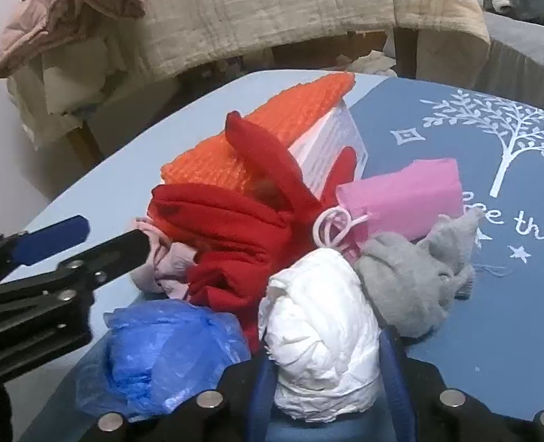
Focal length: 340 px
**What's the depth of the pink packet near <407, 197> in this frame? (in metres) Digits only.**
0.162

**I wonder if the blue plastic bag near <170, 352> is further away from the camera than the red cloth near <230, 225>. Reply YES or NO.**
NO

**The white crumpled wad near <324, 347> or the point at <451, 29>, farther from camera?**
point at <451, 29>

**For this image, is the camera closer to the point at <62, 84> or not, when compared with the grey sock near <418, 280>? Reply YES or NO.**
NO

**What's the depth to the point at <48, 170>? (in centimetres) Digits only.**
94.9

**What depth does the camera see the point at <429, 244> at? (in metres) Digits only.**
0.140

